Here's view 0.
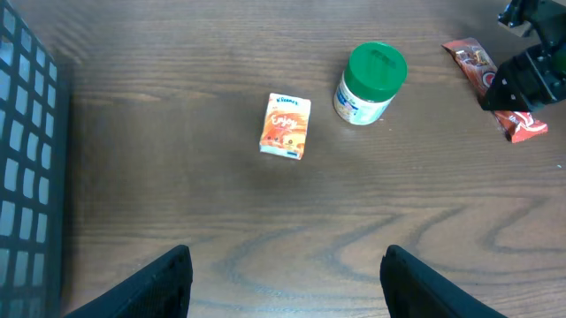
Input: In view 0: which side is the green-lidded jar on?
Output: Right.
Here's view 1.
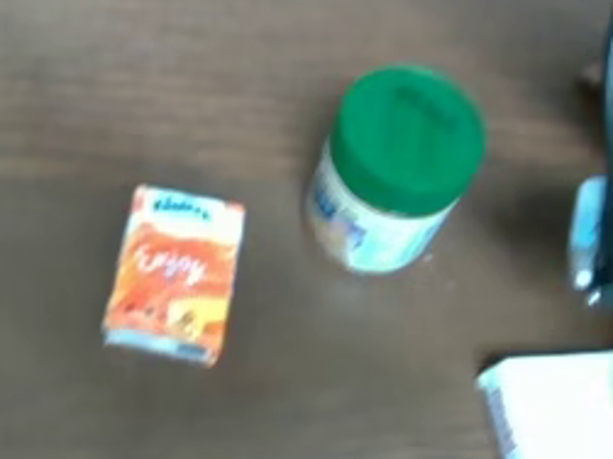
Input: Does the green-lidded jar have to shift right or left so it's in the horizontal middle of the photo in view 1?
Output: Left.
